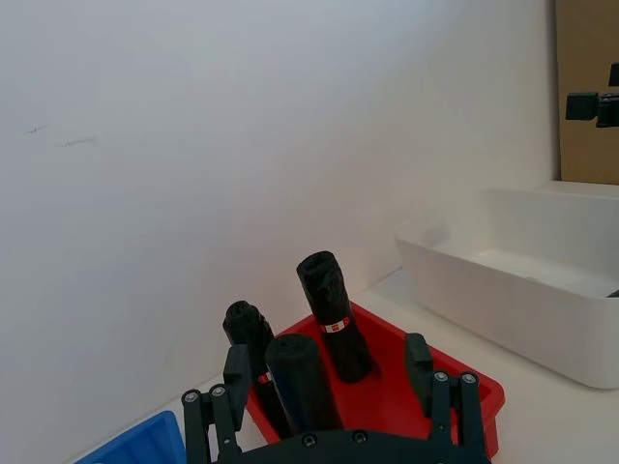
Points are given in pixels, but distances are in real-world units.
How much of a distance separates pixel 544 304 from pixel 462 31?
1.694 feet

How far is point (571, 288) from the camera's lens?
0.497 meters

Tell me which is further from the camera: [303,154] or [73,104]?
[303,154]

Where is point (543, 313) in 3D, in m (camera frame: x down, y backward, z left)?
(0.083, -0.359, -0.221)

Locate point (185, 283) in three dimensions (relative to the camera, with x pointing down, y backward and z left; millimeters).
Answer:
(74, -497, 164)

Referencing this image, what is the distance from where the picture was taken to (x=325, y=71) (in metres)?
0.545

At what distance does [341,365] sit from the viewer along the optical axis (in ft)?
1.434

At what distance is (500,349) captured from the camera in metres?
0.442

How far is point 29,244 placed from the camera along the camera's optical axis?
407 millimetres

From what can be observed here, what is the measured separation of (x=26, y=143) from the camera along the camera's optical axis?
393 millimetres

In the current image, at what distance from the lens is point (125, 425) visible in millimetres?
489

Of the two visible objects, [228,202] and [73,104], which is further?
[228,202]

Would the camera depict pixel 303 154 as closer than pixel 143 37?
No

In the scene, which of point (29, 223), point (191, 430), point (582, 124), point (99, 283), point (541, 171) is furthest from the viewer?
point (541, 171)

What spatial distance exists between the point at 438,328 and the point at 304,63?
1.328 feet

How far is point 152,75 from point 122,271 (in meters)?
0.234

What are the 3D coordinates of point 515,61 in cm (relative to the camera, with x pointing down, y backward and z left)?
(-32.3, -73.7, -40.0)

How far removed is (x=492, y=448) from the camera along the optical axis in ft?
1.068

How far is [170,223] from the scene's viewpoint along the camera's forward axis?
476 mm

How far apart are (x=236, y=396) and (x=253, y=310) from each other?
0.211 m

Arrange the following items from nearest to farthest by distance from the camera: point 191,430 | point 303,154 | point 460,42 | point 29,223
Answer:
point 191,430 < point 29,223 < point 303,154 < point 460,42

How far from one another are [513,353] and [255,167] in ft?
1.280

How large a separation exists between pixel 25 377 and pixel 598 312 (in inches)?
22.86
